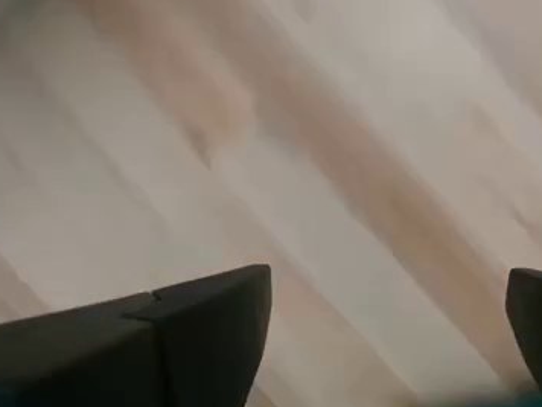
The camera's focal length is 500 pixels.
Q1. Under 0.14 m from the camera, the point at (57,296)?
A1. no

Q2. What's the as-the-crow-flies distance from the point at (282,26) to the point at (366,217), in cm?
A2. 11.7 cm

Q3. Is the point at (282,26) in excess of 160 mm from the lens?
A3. yes

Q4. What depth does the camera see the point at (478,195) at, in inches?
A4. 10.2 in

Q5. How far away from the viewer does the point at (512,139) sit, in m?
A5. 0.252 m

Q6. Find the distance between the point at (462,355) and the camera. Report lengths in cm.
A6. 26.5 cm

